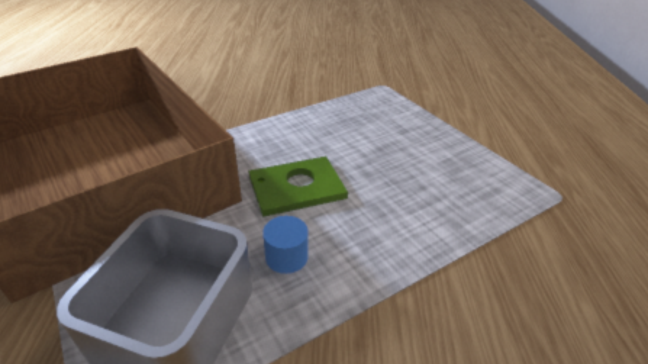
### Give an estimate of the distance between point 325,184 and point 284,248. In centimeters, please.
10.7 cm.

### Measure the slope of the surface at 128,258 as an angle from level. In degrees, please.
90 deg.

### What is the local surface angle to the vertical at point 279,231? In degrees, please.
90 deg.

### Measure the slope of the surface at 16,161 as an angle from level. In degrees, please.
0 deg.

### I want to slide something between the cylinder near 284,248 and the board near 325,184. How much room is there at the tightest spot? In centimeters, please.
3.4 cm.

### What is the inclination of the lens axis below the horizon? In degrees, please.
39 deg.

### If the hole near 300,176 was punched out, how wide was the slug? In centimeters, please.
2.8 cm.

